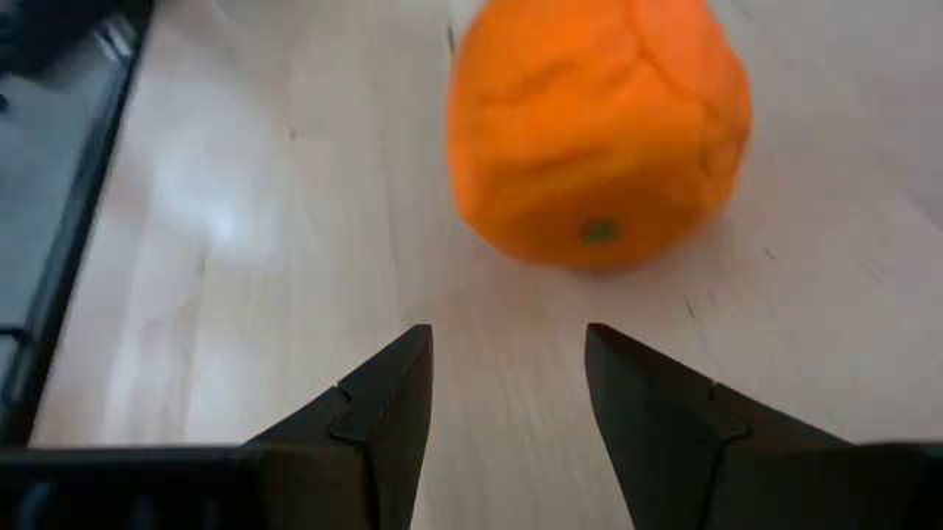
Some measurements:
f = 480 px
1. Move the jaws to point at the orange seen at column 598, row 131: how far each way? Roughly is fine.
right by 1 inch / up by 2 inches
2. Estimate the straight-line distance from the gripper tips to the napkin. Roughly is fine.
I don't see a napkin.
